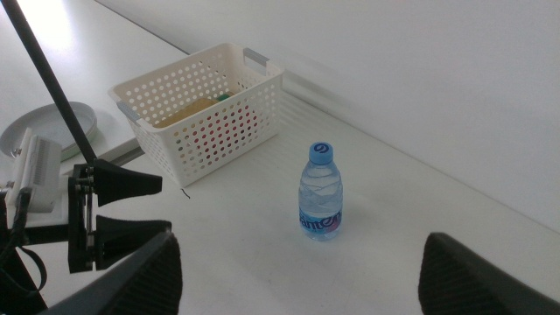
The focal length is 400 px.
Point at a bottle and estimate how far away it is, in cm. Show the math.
Pixel: (321, 192)
Endpoints: (298, 190), (342, 190)
Size in the image = 342 - 298 = 44 px
Physical size ≈ 6.0 cm
Depth = focal length × physical size / size in the image = 400 × 6.0 / 44 = 54.5 cm
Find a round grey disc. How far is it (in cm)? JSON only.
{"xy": [48, 127], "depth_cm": 79.8}
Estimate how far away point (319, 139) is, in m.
0.80
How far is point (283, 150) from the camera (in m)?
0.77
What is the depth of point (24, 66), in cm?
104.3
